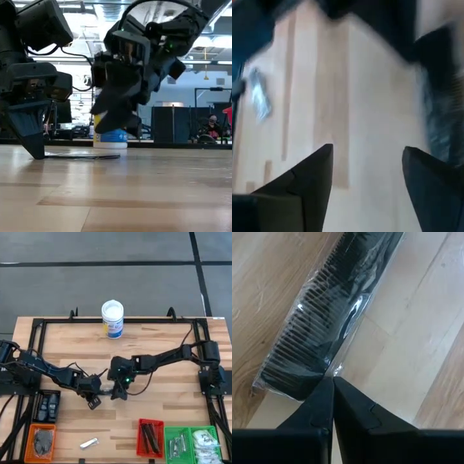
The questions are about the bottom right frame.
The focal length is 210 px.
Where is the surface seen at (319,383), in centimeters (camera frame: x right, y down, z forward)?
(-1.3, 1.6, 9.5)

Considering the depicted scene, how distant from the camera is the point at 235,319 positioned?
0.081m

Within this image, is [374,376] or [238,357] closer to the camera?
[238,357]

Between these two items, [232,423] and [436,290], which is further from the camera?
[436,290]

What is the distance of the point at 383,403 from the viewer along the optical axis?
114mm

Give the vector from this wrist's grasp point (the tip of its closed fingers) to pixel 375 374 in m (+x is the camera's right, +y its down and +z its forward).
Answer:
(0.021, -0.006, 0.002)

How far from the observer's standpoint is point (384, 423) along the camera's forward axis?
6.2cm

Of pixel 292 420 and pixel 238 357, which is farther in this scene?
pixel 238 357

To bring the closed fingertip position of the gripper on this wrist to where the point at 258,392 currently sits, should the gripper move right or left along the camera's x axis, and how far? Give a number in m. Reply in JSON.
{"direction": "left", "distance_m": 0.032}

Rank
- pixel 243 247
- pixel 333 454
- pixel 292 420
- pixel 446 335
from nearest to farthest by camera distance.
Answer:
1. pixel 292 420
2. pixel 243 247
3. pixel 333 454
4. pixel 446 335

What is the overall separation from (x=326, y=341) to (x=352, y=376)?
0.022 m

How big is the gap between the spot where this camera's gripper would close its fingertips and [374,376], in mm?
21

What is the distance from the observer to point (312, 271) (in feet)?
0.308

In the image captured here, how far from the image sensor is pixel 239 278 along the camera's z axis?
0.265 feet

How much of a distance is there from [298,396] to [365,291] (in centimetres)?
6.0

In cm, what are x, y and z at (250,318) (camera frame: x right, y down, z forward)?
(-4.1, -1.2, 8.4)

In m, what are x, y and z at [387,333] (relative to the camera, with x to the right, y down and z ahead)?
(0.020, -0.007, 0.112)

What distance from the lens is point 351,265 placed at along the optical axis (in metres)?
0.101

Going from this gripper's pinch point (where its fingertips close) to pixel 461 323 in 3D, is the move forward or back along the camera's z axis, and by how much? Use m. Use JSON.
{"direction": "forward", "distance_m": 0.024}

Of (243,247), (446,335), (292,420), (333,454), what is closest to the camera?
(292,420)

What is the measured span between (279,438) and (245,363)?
0.202 ft

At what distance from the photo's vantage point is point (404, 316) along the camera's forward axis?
116mm

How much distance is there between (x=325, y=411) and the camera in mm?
68

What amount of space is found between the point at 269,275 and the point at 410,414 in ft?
0.338

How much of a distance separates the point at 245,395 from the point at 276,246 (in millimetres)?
66

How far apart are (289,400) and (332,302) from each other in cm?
5.0

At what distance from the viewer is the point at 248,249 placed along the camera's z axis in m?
0.081
